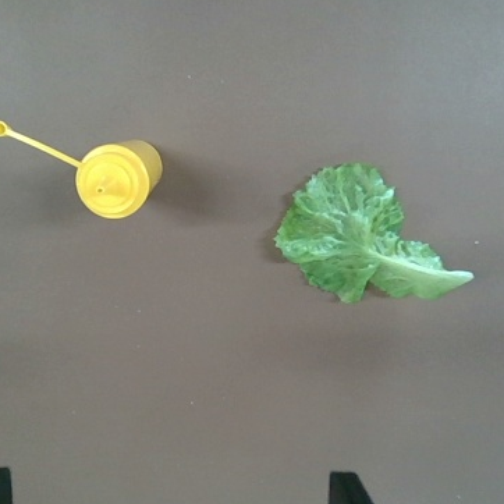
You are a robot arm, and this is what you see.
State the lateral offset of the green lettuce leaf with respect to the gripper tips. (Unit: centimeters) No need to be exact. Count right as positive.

+13

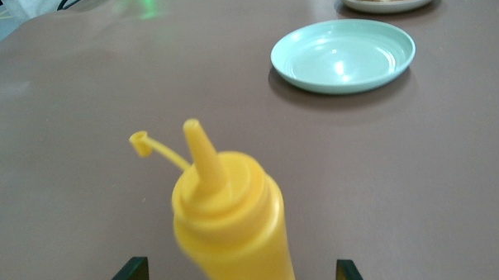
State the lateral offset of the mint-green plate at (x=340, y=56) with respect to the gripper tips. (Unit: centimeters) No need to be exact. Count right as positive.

+12

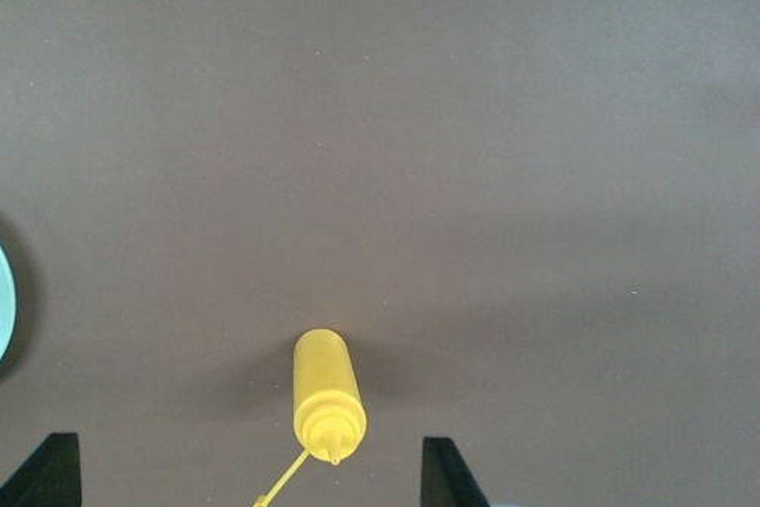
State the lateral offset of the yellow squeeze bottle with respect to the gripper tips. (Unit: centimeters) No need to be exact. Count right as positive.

+3

